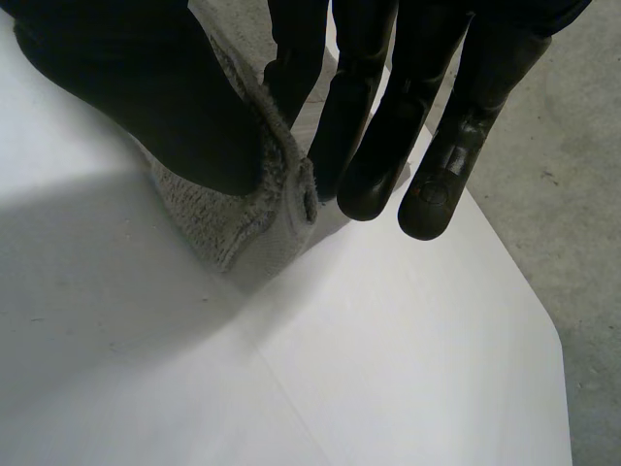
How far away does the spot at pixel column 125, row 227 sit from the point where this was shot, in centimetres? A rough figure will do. 16 centimetres, roughly.
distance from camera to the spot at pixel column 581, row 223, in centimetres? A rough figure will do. Estimated at 56 centimetres.
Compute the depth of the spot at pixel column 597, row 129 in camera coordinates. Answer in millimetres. Roughly 522 millimetres from the viewpoint.
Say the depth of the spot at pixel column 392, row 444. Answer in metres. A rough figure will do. Roughly 0.22 metres from the viewpoint.
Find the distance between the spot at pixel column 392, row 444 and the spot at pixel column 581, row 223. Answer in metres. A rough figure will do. Roughly 0.52 metres.
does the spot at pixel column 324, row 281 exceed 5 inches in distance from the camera Yes.
